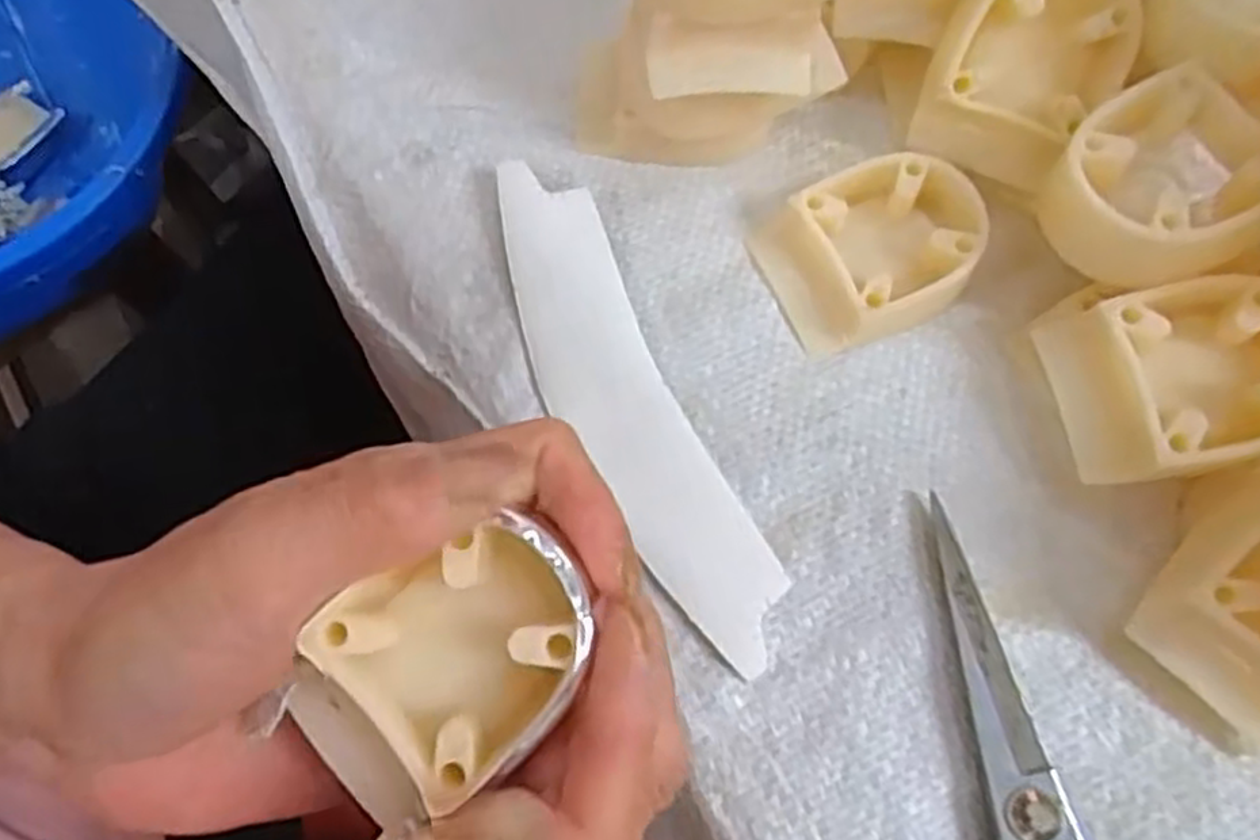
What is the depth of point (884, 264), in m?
0.262
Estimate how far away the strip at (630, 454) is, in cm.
26.4
